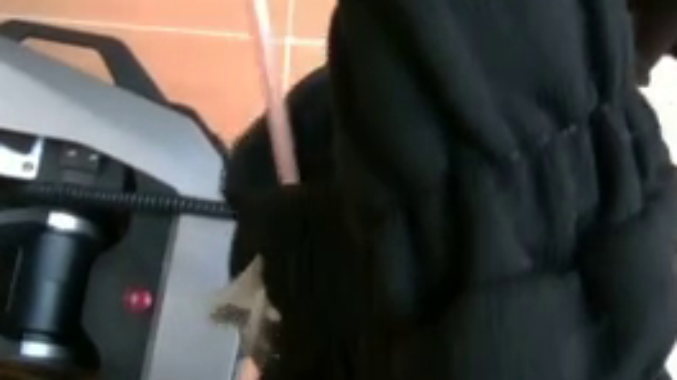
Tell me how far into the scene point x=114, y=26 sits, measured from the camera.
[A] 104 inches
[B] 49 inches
B
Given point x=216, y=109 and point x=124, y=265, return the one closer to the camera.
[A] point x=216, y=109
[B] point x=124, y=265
B
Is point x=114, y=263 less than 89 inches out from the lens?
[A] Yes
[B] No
A
